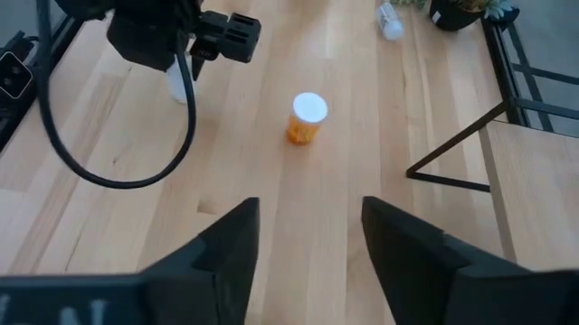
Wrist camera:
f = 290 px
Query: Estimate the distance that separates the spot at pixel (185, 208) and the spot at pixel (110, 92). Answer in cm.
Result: 20.1
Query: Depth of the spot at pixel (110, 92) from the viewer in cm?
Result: 40.0
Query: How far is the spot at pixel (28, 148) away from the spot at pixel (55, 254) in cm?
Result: 13.9
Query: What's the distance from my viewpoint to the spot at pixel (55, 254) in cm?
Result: 30.8
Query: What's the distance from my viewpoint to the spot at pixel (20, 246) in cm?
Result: 30.6
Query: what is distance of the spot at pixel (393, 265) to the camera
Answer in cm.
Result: 8.6
